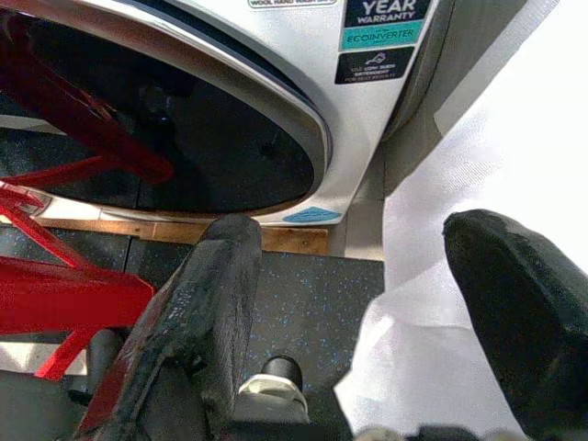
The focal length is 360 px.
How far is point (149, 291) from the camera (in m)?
0.63
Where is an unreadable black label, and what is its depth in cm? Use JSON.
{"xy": [374, 64], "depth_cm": 23.0}
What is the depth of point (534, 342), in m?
0.07
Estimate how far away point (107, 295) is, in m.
0.53
